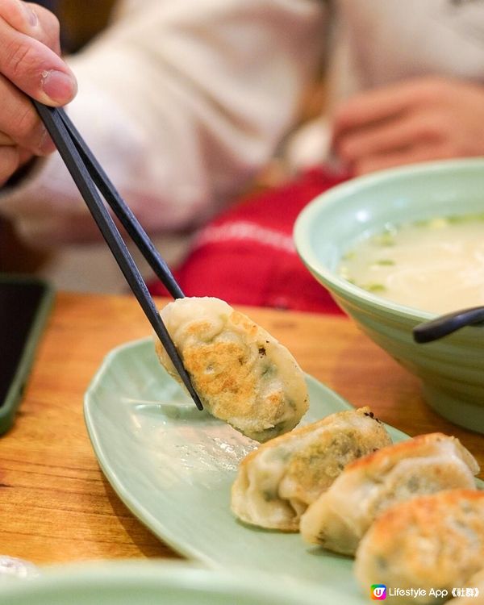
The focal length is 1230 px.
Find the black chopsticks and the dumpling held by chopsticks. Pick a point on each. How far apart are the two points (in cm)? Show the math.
Black chopsticks: at (110, 231), depth ≈ 53.1 cm
Dumpling held by chopsticks: at (235, 366), depth ≈ 52.5 cm
Offset across the image ≈ 8.0 cm
Depth offset = 53.1 - 52.5 = 0.6 cm
Total distance = √(offset across the image² + depth offset²) = √(8.0² + 0.6²) = 8.0 cm
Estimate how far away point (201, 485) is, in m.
0.521
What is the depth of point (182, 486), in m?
0.519
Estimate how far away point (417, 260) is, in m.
0.649
